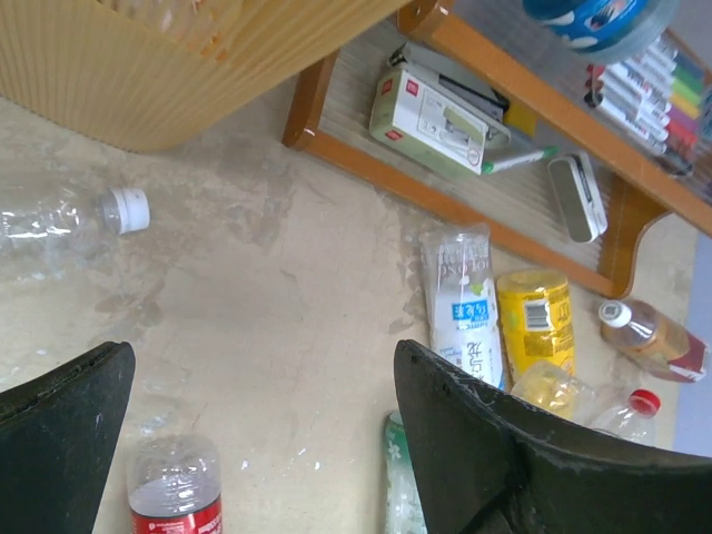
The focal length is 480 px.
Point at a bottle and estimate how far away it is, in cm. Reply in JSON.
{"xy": [176, 464], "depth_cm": 31.6}
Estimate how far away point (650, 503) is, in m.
0.048
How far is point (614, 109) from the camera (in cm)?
35.3
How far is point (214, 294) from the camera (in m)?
0.387
